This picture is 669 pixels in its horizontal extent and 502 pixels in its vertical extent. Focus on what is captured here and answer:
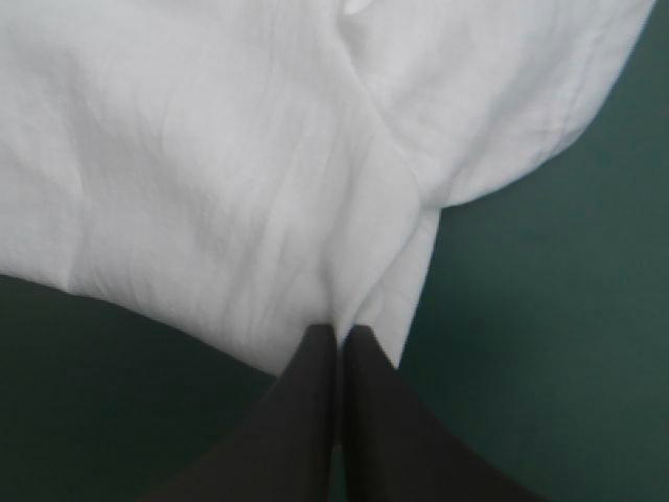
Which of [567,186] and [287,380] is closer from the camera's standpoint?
[287,380]

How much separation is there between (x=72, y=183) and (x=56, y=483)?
10.3 cm

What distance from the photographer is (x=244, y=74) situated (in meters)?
0.166

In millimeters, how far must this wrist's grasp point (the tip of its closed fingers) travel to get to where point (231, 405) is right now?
68

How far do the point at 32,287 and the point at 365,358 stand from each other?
13.8cm

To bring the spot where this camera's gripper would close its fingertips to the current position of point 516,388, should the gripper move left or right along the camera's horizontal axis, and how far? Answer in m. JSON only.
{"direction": "right", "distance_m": 0.059}

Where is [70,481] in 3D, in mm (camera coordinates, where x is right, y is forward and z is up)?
(-90, 178, -87)

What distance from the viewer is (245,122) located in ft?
0.535

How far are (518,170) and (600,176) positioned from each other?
2.9 cm

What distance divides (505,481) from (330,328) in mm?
58

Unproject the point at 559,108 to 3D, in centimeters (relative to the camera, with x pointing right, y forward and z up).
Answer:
(7.2, 16.4, 3.7)

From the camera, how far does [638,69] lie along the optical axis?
17.3cm

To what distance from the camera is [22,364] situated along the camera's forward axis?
0.595 ft

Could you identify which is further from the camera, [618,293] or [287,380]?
[618,293]

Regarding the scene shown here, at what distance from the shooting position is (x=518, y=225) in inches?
6.86

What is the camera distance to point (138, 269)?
0.538 feet

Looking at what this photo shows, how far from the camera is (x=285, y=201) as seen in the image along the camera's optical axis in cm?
15.8

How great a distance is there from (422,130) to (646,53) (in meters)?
0.083

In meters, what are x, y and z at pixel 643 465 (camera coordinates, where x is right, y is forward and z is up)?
(0.099, 0.166, -0.076)

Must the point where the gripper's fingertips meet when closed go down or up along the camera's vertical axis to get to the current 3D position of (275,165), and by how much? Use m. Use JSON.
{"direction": "up", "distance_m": 0.051}

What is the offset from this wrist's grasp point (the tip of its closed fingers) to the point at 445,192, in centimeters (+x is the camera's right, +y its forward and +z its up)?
(3.4, 3.9, 4.3)

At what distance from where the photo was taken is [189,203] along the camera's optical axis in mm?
160

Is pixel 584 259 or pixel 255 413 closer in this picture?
pixel 255 413

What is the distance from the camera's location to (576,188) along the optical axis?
0.567 ft

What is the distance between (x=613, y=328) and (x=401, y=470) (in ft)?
0.433
